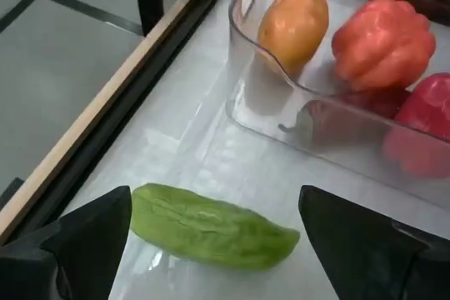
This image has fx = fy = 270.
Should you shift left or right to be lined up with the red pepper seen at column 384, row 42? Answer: right
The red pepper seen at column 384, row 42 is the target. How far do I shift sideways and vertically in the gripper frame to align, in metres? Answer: right 0.139 m / up 0.066 m
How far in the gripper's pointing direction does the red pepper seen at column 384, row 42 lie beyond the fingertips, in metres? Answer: about 0.127 m
